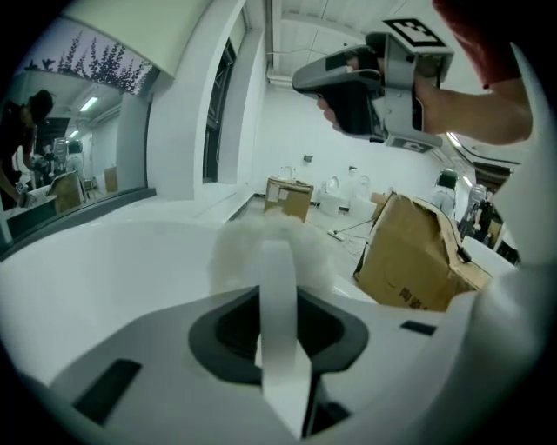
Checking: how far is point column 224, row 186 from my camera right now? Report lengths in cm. 130.7 centimetres.
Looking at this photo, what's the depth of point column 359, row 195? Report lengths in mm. 2767 millimetres.
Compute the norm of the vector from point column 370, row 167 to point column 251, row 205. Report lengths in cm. 294.3 centimetres.
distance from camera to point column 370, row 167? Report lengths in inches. 105.3 inches.
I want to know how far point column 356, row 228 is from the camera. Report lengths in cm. 200.4 centimetres.
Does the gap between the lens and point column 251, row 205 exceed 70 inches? Yes.
